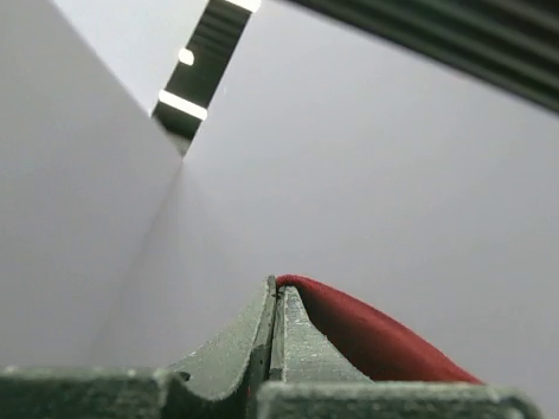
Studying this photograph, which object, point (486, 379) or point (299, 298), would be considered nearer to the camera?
point (299, 298)

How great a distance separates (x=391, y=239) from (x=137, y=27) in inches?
30.77

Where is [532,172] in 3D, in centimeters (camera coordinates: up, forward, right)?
(6.4, 77.5, 43.1)

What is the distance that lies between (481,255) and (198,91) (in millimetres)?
2994

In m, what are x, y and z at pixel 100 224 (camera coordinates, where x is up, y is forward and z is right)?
(-0.022, 0.681, -0.260)

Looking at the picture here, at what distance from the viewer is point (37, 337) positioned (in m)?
0.61

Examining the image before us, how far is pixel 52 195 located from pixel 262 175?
344 mm

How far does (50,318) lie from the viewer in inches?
24.76

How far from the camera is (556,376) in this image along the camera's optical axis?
0.70m

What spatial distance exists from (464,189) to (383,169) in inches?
5.59

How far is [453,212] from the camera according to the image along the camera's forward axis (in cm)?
76.9

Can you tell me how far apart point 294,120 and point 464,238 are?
35.7 cm

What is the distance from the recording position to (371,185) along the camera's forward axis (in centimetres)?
79.1

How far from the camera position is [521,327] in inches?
28.24

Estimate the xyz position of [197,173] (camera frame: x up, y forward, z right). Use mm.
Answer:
(63, 826, -144)

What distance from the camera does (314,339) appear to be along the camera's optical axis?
0.09m

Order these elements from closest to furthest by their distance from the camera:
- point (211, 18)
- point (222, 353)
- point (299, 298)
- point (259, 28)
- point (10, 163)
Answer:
1. point (222, 353)
2. point (299, 298)
3. point (10, 163)
4. point (259, 28)
5. point (211, 18)

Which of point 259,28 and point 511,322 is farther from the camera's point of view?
point 259,28

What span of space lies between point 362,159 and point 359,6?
1898 mm

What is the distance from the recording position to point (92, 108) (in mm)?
608

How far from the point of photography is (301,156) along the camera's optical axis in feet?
2.67

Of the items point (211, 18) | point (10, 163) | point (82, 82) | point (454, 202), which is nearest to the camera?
point (10, 163)

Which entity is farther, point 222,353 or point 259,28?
point 259,28
